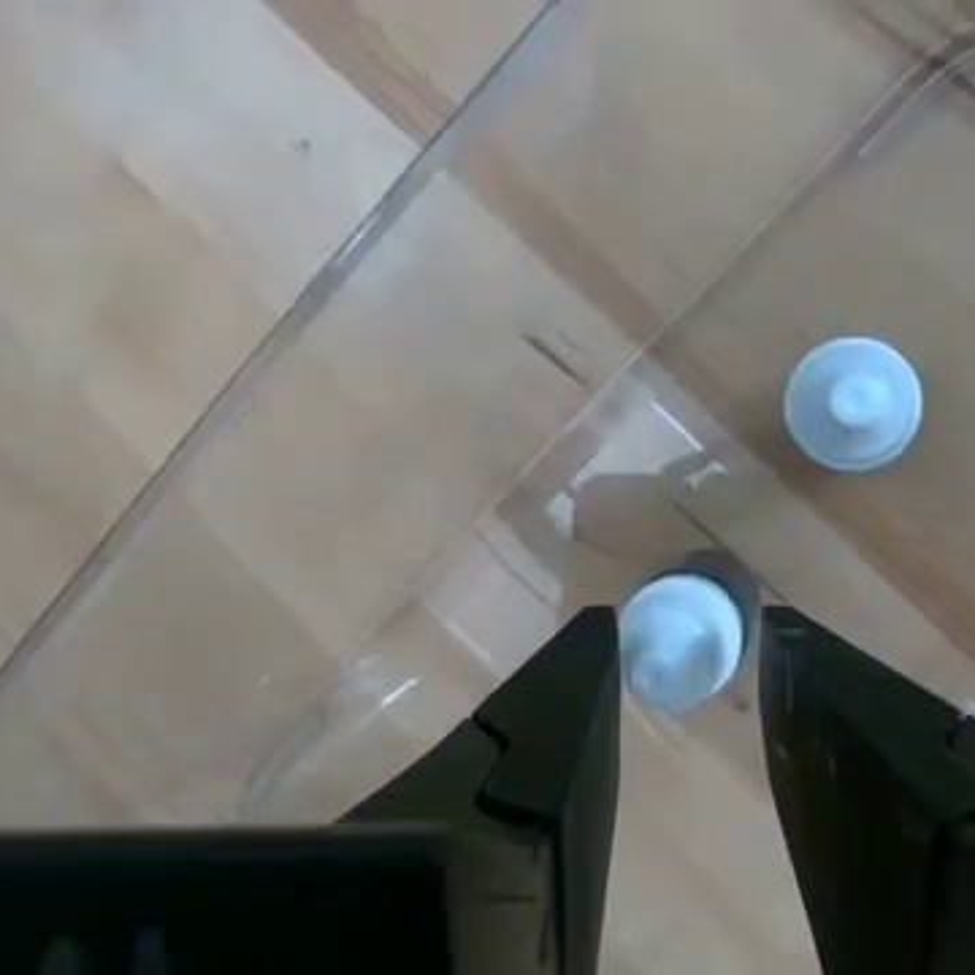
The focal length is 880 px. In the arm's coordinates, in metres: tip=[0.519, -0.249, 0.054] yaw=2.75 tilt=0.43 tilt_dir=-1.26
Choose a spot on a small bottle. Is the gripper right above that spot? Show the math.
Small bottle: pixel (691, 613)
Spot straight below the gripper: (700, 628)
Offset right in the image: about -0.002 m
Offset up in the image: about 0.001 m
Image right, in the arm's axes = (cos(yaw), sin(yaw)) = (cos(2.75), sin(2.75)) = (-0.924, 0.382)
Image up, in the arm's axes = (-sin(yaw), cos(yaw)) = (-0.382, -0.924)
Move = offset right * image right + offset up * image up = -0.002 * (-0.924, 0.382) + 0.001 * (-0.382, -0.924) = (0.001, -0.002) m
New position = tip + move = (0.519, -0.249) + (0.001, -0.002) = (0.520, -0.251) m
Distance to move = sqrt(0.001^2 + (-0.002)^2) = 0.002 m
Lined up (within 0.02 m)? 0.002 < 0.02, so yes
